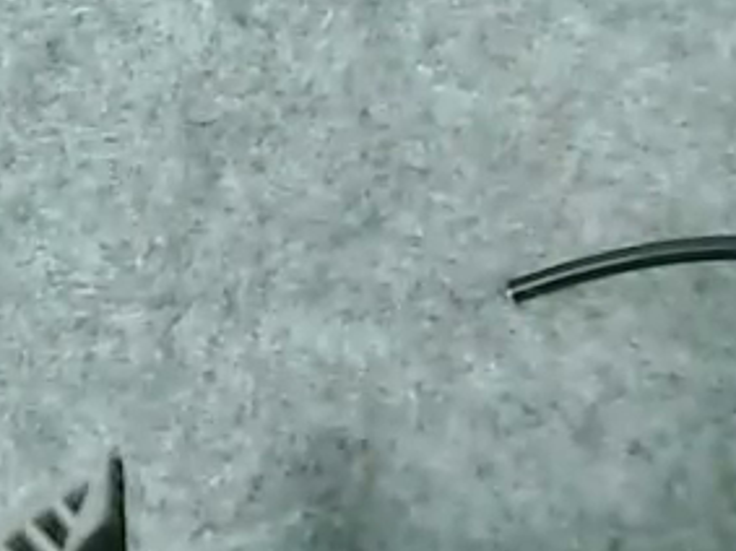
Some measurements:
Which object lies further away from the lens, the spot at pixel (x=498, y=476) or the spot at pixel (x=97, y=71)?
The spot at pixel (x=97, y=71)
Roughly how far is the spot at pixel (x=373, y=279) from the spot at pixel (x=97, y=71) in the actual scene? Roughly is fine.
Roughly 6cm
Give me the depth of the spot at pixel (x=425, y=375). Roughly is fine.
Roughly 17cm
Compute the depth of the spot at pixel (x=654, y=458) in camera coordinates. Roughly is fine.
Roughly 16cm
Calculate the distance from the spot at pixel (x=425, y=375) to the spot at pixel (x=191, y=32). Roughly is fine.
Roughly 7cm
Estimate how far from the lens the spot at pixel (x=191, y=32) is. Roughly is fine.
Roughly 19cm
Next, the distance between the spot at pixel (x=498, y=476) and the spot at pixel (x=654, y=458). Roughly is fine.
Roughly 2cm
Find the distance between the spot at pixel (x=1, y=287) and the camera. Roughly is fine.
Roughly 18cm
